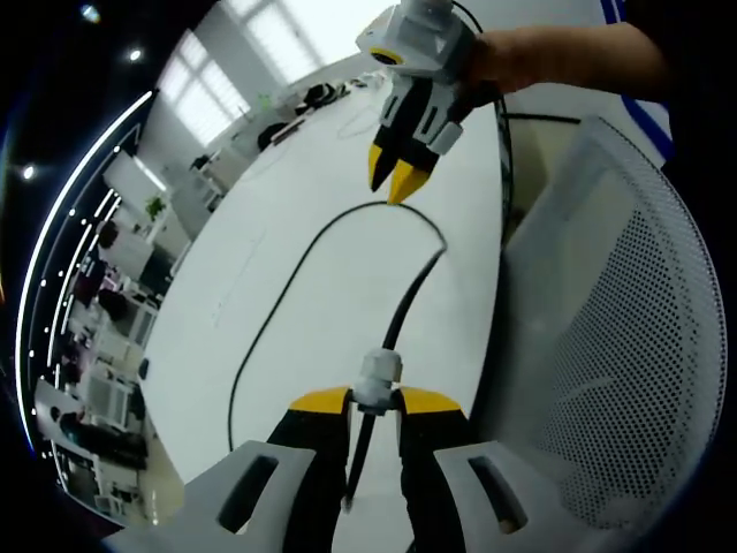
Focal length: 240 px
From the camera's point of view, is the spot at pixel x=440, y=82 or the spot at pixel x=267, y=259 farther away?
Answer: the spot at pixel x=267, y=259
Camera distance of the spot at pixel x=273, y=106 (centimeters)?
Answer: 221 cm
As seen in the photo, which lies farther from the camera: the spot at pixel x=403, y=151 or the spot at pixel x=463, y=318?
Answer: the spot at pixel x=463, y=318
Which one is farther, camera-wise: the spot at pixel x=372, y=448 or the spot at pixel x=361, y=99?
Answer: the spot at pixel x=361, y=99
